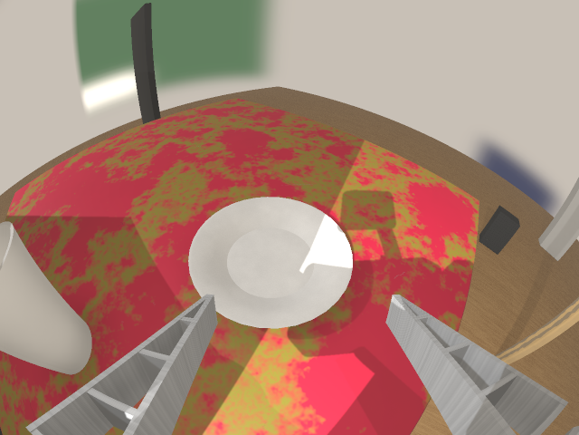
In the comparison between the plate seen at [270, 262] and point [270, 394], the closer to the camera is point [270, 394].
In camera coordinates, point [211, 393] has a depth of eleven centimetres.
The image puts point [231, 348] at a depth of fourteen centimetres.
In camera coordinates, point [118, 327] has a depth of thirteen centimetres.
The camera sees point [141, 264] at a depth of eighteen centimetres.
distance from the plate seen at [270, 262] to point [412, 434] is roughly one hundred sixteen centimetres
